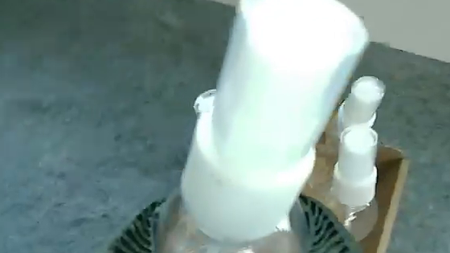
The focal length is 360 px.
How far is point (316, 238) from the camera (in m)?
0.101
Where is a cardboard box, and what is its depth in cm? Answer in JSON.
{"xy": [391, 163], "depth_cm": 29.9}
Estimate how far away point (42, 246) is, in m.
0.288
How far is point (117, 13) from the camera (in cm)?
42.6
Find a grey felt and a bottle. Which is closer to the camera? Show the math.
Grey felt: at (96, 61), depth ≈ 38.9 cm
Bottle: at (353, 183), depth ≈ 18.8 cm
Compare the depths: 18.8 < 38.9
Answer: bottle
